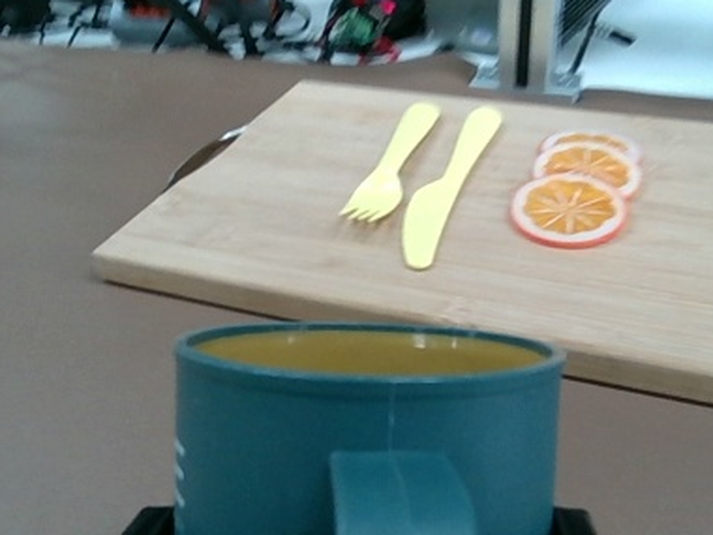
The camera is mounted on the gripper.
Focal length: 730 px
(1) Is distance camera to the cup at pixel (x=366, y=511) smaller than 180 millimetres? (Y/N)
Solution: Y
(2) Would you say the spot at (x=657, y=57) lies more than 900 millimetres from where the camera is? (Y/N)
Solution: N
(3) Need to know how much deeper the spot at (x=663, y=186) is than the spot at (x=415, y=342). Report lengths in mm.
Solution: approximately 207 millimetres
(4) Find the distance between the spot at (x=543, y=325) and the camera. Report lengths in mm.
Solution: approximately 296 millimetres
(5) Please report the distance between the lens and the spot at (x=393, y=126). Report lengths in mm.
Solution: approximately 466 millimetres
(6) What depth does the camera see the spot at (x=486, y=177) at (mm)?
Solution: approximately 403 millimetres
